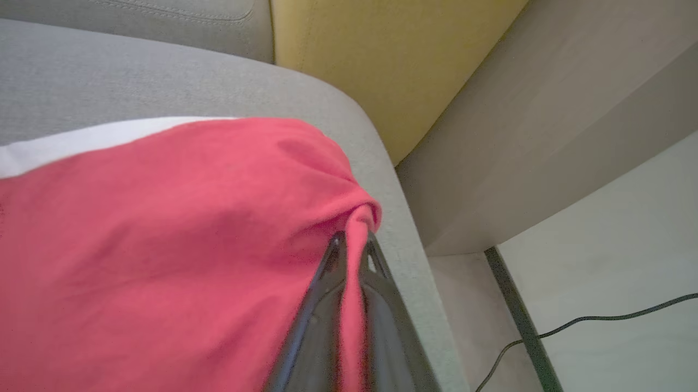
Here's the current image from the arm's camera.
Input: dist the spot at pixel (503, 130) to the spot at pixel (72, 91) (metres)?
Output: 0.501 metres
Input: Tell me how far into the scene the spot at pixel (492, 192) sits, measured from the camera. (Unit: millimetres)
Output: 443 millimetres
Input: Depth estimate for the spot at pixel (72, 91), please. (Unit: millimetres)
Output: 178 millimetres
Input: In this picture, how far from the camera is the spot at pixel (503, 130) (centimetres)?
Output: 41.8 centimetres
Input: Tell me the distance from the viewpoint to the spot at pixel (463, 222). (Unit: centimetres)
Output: 53.1 centimetres
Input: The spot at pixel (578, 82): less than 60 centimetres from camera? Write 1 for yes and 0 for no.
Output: 1
